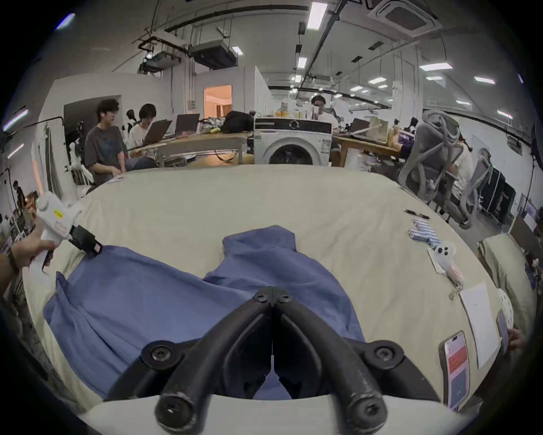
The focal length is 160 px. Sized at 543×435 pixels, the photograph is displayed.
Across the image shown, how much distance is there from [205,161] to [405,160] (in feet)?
6.04

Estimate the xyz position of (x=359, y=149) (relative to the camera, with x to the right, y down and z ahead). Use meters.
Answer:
(0.723, -0.561, 1.126)

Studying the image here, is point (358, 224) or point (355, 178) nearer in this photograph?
point (358, 224)

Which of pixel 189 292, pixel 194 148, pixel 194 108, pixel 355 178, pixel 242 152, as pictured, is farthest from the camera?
pixel 194 108

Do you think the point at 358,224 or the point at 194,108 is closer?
the point at 358,224

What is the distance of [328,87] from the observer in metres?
5.54

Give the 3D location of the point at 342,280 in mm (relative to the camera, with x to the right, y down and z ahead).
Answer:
(120, 106, 244)

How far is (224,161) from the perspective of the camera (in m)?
1.51

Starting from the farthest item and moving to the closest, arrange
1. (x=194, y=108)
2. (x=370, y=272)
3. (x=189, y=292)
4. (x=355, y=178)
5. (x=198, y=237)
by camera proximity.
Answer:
1. (x=194, y=108)
2. (x=355, y=178)
3. (x=198, y=237)
4. (x=370, y=272)
5. (x=189, y=292)

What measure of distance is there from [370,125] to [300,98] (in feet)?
22.11

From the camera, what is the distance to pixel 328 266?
271 millimetres

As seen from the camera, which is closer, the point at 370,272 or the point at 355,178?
the point at 370,272

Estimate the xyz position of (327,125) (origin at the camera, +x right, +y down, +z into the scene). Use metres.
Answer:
(0.417, -0.683, 1.015)

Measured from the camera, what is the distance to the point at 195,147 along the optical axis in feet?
3.36

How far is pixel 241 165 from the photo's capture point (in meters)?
0.87

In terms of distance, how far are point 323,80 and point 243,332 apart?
28.091 ft

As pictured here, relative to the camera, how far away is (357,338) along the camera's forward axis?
15.3cm

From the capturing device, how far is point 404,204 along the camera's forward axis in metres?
0.50

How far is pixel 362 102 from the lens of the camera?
5265mm

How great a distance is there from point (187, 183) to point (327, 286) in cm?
65.7

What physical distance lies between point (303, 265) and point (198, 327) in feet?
0.57

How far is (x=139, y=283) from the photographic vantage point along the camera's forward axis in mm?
203

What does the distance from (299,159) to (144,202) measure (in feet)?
3.53
